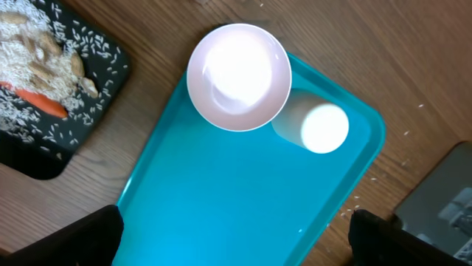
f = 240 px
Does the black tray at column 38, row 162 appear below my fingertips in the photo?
No.
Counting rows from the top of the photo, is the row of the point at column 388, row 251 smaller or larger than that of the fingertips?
The row number is larger for the point at column 388, row 251.
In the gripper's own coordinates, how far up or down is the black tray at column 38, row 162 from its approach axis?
Go 0.094 metres down.
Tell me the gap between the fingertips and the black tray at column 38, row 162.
Looks like 0.328 metres.
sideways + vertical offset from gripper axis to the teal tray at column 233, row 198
The gripper should go 0.005 metres left and 0.177 metres down.
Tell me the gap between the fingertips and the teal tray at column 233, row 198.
Looks like 0.278 metres.
